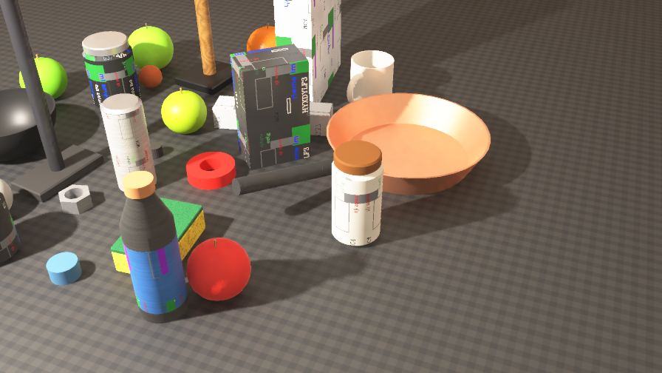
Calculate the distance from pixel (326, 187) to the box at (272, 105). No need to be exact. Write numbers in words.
one hundred thirty-eight millimetres
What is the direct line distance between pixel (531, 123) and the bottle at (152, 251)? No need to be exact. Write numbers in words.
six hundred seventy-five millimetres
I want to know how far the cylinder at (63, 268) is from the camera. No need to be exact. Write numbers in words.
seven hundred seventy-two millimetres
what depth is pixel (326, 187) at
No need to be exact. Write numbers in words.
nine hundred thirty-seven millimetres
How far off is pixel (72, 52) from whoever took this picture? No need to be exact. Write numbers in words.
one thousand three hundred two millimetres
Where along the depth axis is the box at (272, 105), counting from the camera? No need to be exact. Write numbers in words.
nine hundred twenty-four millimetres
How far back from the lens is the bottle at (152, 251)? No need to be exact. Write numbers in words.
six hundred seventy millimetres
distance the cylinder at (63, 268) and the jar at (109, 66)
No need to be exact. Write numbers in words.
four hundred ten millimetres
